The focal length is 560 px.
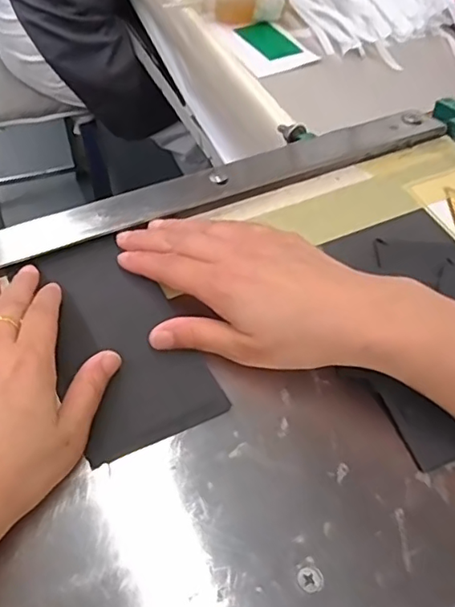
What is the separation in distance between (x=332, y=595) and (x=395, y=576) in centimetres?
3.4

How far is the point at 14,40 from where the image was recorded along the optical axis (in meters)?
1.014

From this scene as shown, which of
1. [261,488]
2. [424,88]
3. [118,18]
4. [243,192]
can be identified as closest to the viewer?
[261,488]

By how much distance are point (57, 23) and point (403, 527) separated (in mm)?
982

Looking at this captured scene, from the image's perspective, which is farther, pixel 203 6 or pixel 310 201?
pixel 203 6

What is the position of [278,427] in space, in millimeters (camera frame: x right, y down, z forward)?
(28, 70, 314)

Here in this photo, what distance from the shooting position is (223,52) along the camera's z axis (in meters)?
0.778

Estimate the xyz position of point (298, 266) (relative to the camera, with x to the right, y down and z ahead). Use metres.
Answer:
(0.038, -0.019, 0.315)

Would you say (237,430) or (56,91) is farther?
(56,91)

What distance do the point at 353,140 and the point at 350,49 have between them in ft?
1.330

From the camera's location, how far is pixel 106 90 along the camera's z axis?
3.600ft

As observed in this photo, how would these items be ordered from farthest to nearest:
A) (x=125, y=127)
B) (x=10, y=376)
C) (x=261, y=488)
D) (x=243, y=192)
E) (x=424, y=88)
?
(x=125, y=127) → (x=424, y=88) → (x=243, y=192) → (x=261, y=488) → (x=10, y=376)

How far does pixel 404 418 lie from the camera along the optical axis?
1.064 ft

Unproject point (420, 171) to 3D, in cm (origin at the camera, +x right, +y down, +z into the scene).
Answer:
(14.7, -10.0, 46.3)

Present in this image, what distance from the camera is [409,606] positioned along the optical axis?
0.270m

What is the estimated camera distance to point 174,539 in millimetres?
270

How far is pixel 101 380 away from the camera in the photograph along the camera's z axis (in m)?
0.301

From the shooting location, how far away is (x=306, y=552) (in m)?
0.277

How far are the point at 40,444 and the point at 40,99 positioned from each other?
1.016 metres

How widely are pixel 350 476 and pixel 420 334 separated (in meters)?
0.084

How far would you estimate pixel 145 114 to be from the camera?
1169 millimetres

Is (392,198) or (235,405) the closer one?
(235,405)

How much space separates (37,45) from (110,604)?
998mm
